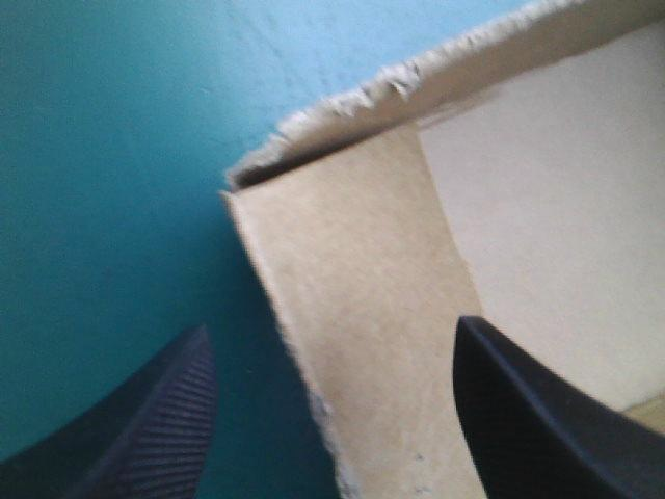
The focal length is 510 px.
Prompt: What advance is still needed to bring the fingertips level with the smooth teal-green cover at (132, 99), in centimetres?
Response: 12.8 centimeters

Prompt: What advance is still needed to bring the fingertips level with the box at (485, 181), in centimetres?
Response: 13.0 centimeters

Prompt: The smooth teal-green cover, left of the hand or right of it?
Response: left

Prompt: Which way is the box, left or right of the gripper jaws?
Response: right

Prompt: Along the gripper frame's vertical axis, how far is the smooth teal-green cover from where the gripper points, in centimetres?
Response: up 4.3 centimeters

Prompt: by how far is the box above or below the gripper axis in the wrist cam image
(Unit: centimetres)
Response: up 0.5 centimeters

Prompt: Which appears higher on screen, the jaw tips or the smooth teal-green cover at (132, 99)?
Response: the smooth teal-green cover at (132, 99)

